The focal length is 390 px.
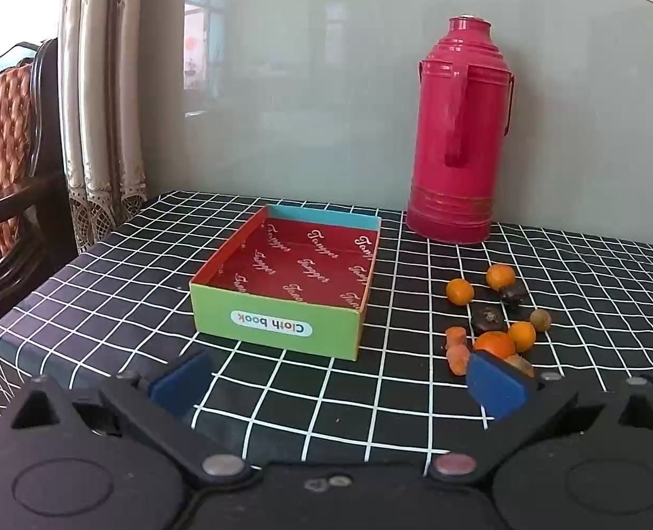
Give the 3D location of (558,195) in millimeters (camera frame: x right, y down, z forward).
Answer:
(449, -133, 659)

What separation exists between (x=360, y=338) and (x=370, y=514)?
0.33 meters

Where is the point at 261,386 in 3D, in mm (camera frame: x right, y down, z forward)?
(-55, 103, 320)

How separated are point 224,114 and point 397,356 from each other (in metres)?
0.60

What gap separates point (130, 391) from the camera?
0.08 m

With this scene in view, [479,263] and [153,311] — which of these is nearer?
[153,311]

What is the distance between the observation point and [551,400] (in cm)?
7.6

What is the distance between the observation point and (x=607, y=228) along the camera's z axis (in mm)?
658

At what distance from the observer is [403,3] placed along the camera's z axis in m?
0.58

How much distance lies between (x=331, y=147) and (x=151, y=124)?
40.8 cm

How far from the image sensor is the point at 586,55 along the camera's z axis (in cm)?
53.2

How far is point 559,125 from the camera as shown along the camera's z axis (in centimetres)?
60.4

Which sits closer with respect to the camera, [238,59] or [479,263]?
[479,263]

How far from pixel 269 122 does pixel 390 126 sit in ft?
0.76

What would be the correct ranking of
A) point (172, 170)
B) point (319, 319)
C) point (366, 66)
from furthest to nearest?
1. point (172, 170)
2. point (366, 66)
3. point (319, 319)

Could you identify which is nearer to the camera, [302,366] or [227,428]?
[227,428]

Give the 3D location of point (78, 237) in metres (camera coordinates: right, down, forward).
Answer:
(-0.535, -0.058, 0.724)

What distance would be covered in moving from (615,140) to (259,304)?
0.72 meters

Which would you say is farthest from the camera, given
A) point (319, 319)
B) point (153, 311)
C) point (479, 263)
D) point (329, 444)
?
point (479, 263)

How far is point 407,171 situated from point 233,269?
1.327 ft

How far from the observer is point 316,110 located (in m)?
0.69

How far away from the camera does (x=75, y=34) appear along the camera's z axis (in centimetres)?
55.0

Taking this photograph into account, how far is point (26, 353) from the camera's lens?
0.32 metres
